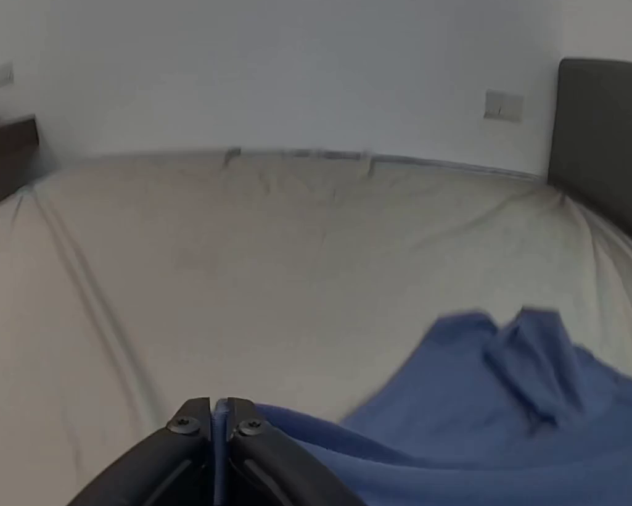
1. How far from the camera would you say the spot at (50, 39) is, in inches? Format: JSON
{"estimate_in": 39.1}
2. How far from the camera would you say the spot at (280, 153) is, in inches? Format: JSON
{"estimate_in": 49.0}
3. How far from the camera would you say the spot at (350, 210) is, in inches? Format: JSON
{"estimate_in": 31.5}
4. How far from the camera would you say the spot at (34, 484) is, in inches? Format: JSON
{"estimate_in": 7.6}
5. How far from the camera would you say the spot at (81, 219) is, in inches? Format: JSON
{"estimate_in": 26.9}
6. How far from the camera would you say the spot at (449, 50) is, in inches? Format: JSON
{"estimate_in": 43.9}
